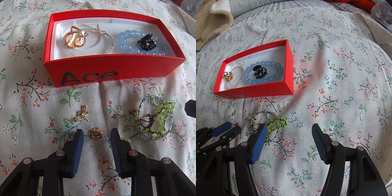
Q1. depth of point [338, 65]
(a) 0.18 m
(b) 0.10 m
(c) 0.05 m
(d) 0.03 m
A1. (a)

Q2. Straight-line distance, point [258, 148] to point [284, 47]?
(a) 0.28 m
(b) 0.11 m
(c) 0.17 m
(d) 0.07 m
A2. (c)

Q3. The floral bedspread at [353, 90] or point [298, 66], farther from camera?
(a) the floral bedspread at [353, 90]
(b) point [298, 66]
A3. (b)

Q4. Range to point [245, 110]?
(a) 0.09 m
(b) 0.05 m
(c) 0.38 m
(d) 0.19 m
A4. (d)

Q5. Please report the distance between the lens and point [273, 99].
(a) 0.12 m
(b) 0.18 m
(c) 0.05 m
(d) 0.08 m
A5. (b)

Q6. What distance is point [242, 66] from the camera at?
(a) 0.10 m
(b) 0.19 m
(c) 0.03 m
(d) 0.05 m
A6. (b)

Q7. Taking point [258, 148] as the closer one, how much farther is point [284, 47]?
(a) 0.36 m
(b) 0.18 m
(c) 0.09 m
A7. (c)

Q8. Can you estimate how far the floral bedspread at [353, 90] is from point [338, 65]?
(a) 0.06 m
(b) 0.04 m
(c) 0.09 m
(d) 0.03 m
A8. (a)

